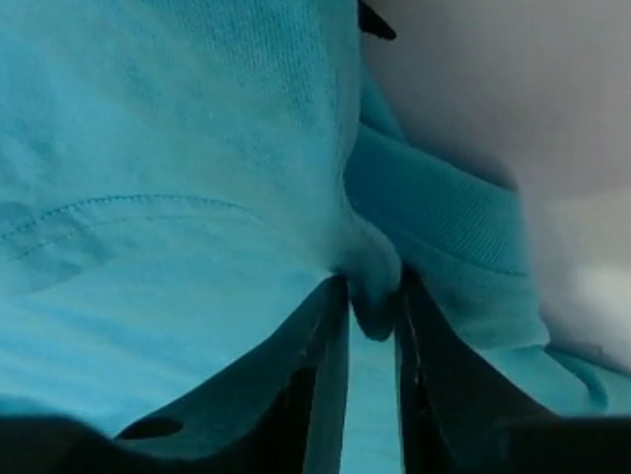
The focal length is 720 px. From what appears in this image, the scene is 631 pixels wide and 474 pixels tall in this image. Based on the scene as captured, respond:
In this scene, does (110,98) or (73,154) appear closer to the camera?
(110,98)

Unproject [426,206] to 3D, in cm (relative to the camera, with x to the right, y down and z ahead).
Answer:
(2.2, -0.6, 13.8)

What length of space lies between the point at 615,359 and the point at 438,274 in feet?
0.225

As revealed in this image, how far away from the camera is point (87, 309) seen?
217 mm

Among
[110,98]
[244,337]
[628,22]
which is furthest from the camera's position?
[244,337]

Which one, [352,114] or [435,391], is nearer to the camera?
[435,391]

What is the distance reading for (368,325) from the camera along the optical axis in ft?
0.526

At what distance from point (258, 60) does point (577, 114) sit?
0.182ft

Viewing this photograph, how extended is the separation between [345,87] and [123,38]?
3.6 cm

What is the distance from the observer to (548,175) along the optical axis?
13.4cm

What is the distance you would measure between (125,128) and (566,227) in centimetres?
9.1

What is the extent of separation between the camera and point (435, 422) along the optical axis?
7.6cm

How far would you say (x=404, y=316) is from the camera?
0.127m

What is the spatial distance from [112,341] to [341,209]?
0.415 ft

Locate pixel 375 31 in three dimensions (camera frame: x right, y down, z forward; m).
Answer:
(0.010, -0.034, 0.115)

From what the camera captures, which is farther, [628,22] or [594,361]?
[594,361]

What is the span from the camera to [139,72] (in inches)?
4.81

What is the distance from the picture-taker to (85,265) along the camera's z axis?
0.602 feet

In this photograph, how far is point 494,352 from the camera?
0.159m

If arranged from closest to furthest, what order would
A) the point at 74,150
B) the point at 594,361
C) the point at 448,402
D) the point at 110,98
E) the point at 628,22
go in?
the point at 448,402 < the point at 628,22 < the point at 110,98 < the point at 74,150 < the point at 594,361

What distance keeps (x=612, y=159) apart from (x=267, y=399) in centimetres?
7.9

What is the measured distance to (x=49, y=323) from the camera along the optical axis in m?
0.234

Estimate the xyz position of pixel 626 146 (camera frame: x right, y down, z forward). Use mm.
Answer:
(56, -16, 122)
